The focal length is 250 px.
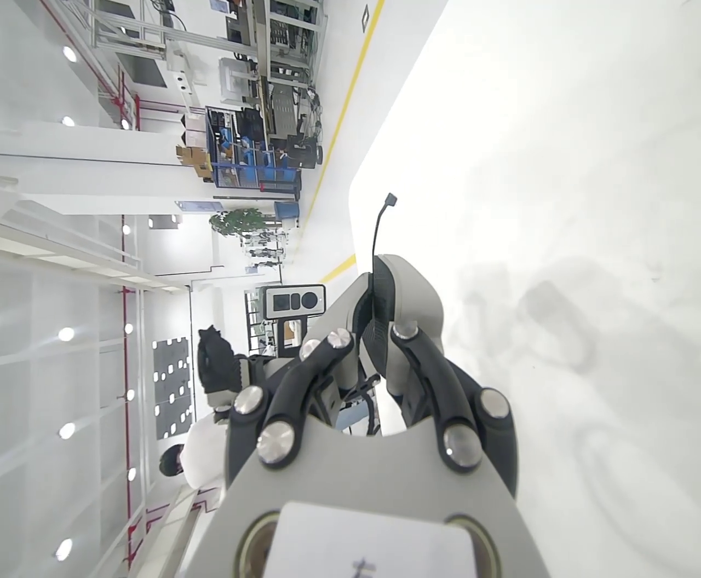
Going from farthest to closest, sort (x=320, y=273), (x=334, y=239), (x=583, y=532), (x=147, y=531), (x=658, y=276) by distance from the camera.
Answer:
(x=147, y=531) → (x=320, y=273) → (x=334, y=239) → (x=583, y=532) → (x=658, y=276)

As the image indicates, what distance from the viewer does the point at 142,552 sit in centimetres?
457.8

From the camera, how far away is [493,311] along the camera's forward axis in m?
0.223

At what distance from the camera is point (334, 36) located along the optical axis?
100.89 inches

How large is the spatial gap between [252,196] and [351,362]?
5.308 m

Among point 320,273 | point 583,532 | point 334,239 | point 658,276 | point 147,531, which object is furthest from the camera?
point 147,531

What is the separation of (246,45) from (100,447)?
6.966 m

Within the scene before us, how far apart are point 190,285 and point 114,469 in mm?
3602

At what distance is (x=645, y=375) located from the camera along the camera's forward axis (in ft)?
0.441

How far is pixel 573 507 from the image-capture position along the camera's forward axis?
0.172 meters

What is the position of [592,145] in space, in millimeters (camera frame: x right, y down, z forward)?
(136, -77, 150)

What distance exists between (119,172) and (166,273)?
100.67 inches

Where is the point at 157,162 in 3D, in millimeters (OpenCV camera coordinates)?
(-3589, -1803, 4087)

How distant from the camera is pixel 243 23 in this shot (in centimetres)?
316.6

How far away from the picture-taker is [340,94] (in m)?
2.576

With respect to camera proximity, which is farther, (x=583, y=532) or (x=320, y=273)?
(x=320, y=273)

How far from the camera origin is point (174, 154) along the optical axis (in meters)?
4.143

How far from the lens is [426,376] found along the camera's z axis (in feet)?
0.242

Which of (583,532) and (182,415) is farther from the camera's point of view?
(182,415)

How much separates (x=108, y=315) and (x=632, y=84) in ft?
24.421

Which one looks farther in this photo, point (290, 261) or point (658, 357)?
point (290, 261)

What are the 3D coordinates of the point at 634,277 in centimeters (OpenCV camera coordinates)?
(14.7, 0.4, 13.6)

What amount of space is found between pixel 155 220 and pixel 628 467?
765.1 centimetres
